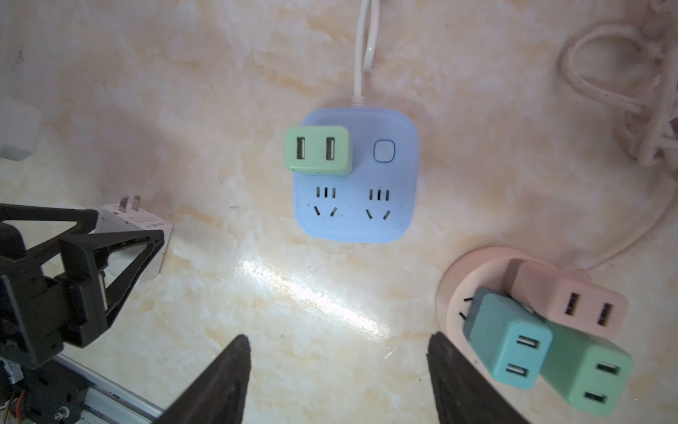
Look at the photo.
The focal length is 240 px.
In which direction and by how much should the end effector translate sideways to align with the blue power strip at (367, 208)?
2.6 cm to the right.
6 cm forward along the gripper axis — would that still leave it short of the blue power strip at (367, 208)? Return a boolean.
True
